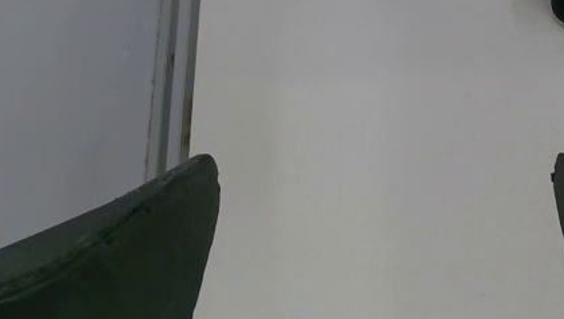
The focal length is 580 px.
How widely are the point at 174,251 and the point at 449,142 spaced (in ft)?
0.762

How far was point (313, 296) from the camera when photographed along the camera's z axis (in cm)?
35.3

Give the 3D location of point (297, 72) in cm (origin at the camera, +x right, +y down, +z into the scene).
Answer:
(1.1, -5.6, 37.5)

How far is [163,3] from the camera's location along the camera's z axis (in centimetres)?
45.9

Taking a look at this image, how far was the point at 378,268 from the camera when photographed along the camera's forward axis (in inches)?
13.25

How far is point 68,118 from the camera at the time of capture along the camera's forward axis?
0.406m

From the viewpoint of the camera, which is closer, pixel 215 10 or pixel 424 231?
pixel 424 231

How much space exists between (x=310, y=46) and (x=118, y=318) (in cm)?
29.0

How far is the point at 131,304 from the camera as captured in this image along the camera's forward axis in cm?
10.9

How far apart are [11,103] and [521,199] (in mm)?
298

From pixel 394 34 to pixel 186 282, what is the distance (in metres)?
0.254

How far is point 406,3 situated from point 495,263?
0.165m

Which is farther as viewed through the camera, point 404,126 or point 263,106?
point 263,106

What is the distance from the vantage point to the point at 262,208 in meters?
0.374

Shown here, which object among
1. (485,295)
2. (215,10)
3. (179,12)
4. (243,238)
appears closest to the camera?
(485,295)

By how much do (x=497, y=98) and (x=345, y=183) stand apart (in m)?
0.104

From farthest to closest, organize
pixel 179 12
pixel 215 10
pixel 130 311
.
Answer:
pixel 179 12, pixel 215 10, pixel 130 311

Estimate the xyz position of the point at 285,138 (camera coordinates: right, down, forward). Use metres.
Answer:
(0.003, -0.014, 0.373)

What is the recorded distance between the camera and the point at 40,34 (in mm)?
384

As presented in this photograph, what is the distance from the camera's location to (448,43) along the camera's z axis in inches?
13.06

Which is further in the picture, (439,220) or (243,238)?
(243,238)

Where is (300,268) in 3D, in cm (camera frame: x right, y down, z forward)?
(1.2, 6.5, 35.9)

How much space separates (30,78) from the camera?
37.7 centimetres
